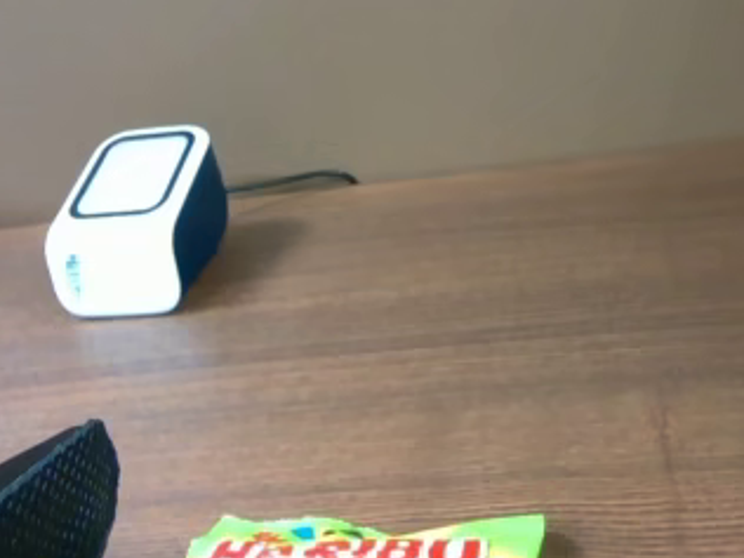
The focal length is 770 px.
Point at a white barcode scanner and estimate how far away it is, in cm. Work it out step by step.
Position in the image: (142, 222)
Endpoints: (50, 229), (226, 214)
Span in the image = √((226 − 50)² + (229 − 214)²) = 177 px
Actual span ≈ 11.3 cm
Distance from the camera = focal length × actual span / span in the image = 770 × 11.3 / 177 = 49.2 cm
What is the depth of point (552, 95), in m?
0.62
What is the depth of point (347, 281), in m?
0.50
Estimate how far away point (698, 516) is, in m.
0.30
